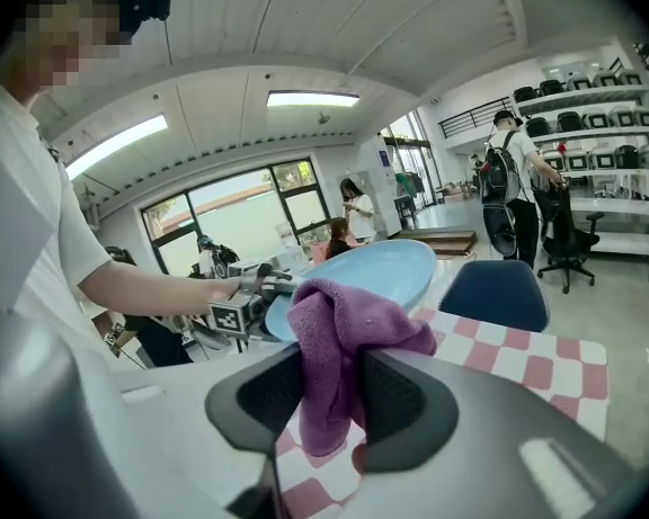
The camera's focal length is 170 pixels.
camera-to-cloth near (x=340, y=343) distance - 0.09 m
true distance the surface at (x=303, y=222) to the cloth near (x=340, y=343) - 3.97 m
nearest to cam (the surface at (x=260, y=119)|the surface at (x=363, y=142)) - the surface at (x=260, y=119)
Euclidean the surface at (x=278, y=235)–the surface at (x=260, y=119) - 2.25 m
the surface at (x=390, y=233) distance to camera - 4.03 m
distance the surface at (x=363, y=142) to the surface at (x=468, y=157) - 3.21 m
distance the surface at (x=390, y=233) to the surface at (x=273, y=161) - 3.20 m
